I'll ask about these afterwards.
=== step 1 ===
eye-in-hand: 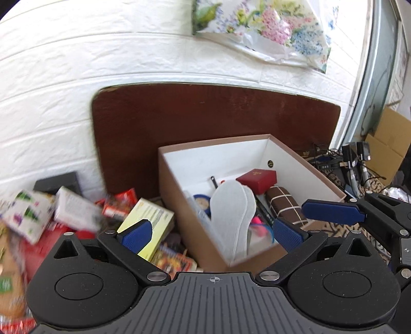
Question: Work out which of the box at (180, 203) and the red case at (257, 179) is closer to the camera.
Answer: The box

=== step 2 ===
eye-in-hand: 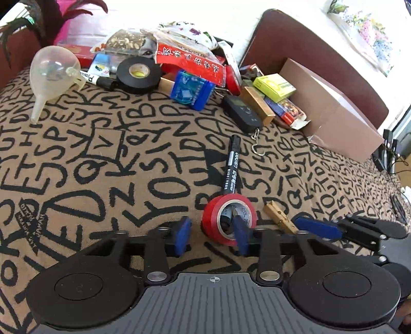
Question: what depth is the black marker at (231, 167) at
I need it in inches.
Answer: 8.9 in

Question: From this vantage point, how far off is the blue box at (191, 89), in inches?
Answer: 10.7 in

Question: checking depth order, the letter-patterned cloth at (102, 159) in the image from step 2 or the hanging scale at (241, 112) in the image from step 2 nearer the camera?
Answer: The letter-patterned cloth

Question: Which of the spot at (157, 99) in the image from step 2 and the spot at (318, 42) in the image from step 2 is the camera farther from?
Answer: The spot at (318, 42) in the image from step 2

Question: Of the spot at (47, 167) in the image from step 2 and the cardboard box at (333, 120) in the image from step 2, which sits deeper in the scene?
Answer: The cardboard box at (333, 120) in the image from step 2

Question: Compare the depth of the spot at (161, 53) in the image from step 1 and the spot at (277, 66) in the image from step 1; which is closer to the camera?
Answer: The spot at (161, 53) in the image from step 1

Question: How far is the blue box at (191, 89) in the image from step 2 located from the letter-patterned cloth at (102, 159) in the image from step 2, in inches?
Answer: 6.7 in

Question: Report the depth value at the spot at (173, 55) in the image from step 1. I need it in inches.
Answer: 11.7 in

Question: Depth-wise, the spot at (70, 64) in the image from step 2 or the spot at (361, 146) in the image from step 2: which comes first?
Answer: The spot at (70, 64) in the image from step 2

